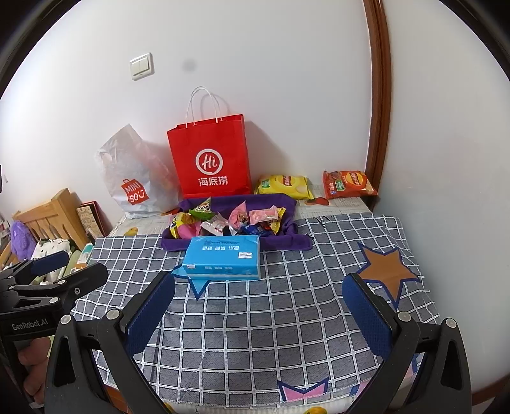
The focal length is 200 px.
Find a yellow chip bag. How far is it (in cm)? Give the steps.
Pixel: (295, 187)
Endpoints: (258, 185), (308, 188)
Size in pixels = √((308 − 258)² + (188 − 185)²) = 50 px
Real size ≈ 16.7 cm
Distance from the camera = focal length × real size ÷ size in pixels = 200 × 16.7 ÷ 50 = 66.8 cm
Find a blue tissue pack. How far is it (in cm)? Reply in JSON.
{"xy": [220, 258], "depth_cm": 37.7}
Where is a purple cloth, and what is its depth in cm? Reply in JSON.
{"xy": [287, 239], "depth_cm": 44.4}
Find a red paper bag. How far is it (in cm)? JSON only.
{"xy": [209, 153], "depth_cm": 54.1}
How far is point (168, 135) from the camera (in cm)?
50.3
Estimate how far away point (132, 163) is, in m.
0.488
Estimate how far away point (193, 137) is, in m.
0.510
